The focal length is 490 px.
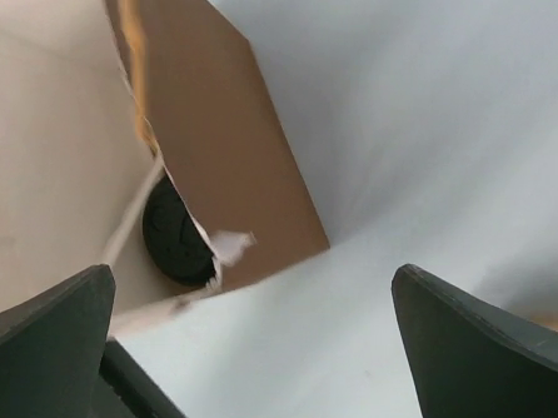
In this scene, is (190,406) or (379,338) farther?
(190,406)

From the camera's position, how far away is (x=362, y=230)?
0.433m

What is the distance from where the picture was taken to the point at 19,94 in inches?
12.05

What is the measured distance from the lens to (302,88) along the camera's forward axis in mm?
448

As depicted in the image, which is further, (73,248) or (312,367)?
(312,367)

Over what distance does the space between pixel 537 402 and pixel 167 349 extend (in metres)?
0.453

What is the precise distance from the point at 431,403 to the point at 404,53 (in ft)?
1.173

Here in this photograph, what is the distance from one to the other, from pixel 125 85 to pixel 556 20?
14.25 inches

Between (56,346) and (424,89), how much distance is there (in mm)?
379

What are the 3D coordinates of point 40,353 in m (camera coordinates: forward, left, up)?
(0.098, 0.049, -0.030)

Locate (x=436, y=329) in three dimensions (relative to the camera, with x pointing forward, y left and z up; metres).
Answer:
(0.118, -0.037, -0.029)

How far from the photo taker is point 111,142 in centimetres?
38.9

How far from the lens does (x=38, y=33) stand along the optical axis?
1.067 ft

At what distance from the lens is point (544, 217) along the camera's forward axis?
0.393 metres

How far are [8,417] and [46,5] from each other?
291 mm

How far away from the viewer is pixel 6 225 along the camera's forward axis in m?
0.262

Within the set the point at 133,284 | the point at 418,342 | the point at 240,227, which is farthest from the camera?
the point at 133,284

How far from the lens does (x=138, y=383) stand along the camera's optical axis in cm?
50.2

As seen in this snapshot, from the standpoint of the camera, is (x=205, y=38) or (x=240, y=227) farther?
(x=205, y=38)

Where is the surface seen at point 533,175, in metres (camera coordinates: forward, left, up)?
(0.395, -0.200, 0.026)

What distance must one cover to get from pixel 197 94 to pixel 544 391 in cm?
21.7

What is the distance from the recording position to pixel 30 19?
1.010 ft

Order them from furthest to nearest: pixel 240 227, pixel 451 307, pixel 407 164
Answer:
pixel 407 164, pixel 240 227, pixel 451 307
